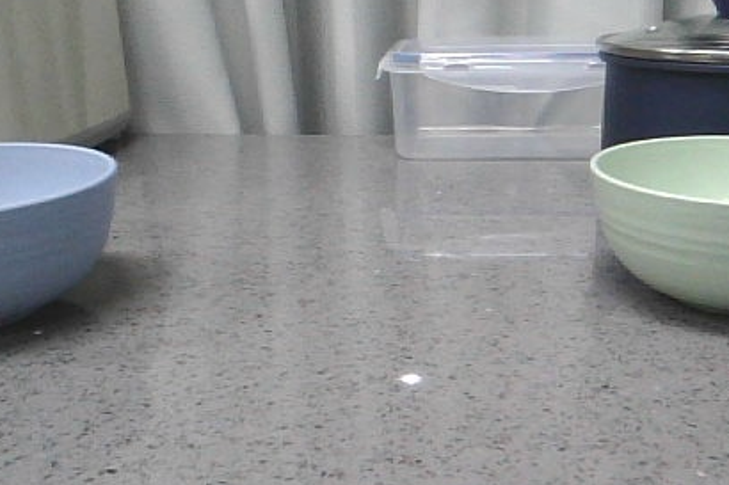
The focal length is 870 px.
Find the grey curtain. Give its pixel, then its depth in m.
(176, 34), 0.716 m
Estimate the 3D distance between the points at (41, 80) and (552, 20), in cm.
41.5
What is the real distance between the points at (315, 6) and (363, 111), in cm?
11.0
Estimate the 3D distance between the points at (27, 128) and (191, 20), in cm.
23.2
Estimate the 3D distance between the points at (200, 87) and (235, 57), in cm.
8.1
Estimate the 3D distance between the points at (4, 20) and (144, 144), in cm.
24.1
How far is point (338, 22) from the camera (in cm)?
74.2
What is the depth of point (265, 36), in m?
0.73
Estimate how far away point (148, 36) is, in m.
0.71
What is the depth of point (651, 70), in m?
0.49
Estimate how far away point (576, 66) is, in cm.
61.9
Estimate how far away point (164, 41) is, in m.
0.72
